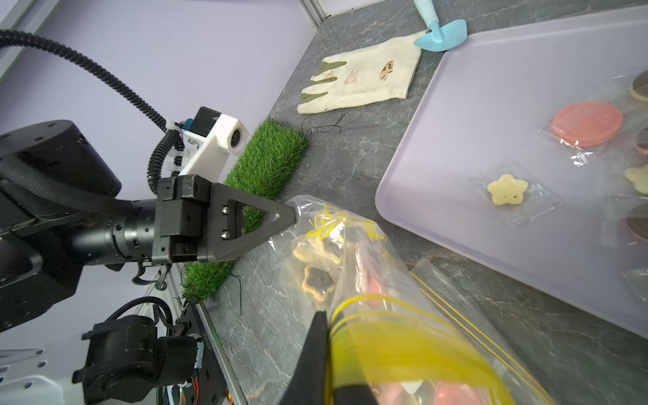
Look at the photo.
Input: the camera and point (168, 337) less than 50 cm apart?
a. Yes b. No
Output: a
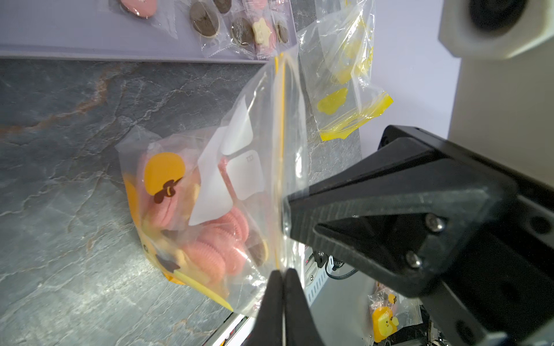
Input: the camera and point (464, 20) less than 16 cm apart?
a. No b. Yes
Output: b
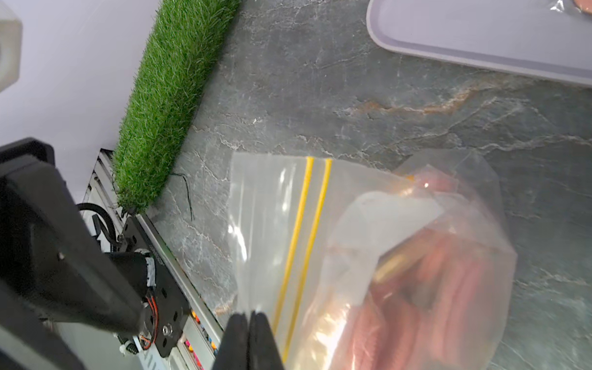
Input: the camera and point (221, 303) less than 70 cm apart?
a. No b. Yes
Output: b
